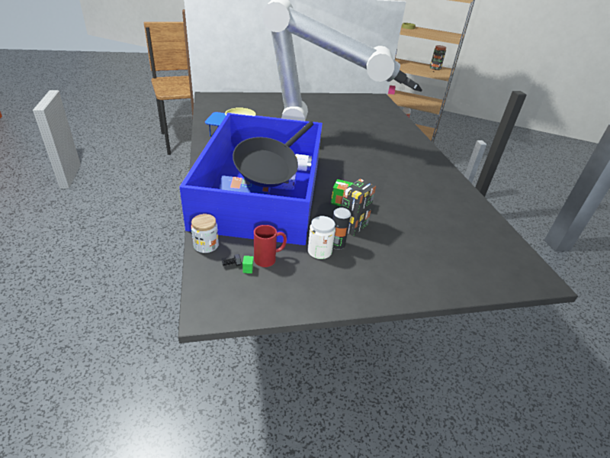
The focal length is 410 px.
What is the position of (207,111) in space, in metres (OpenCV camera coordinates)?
(-0.516, -0.620, 2.138)

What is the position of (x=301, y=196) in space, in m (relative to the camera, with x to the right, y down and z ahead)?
(-0.013, -0.124, 1.553)

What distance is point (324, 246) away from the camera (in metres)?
1.247

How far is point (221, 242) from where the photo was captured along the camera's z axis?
1311mm

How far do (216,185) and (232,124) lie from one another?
0.320m

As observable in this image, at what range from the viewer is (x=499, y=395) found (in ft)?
5.629

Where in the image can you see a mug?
[266, 246]

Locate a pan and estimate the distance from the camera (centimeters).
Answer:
(268, 159), 153.8 centimeters

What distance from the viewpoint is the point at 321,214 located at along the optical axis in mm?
1477

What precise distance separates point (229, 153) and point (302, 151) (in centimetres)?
31.8

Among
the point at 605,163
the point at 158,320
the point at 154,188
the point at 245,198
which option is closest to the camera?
the point at 245,198

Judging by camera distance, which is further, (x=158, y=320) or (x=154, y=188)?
(x=154, y=188)

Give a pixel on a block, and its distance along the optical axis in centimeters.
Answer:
(248, 264), 118.8 centimeters

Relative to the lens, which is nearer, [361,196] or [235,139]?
[361,196]

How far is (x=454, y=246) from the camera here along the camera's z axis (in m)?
1.386

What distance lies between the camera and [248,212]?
1.273 meters

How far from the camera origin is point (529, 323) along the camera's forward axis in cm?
204.9

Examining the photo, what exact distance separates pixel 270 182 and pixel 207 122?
0.597 m

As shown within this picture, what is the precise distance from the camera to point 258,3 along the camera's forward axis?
2.130 m

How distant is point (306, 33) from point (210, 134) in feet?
2.089
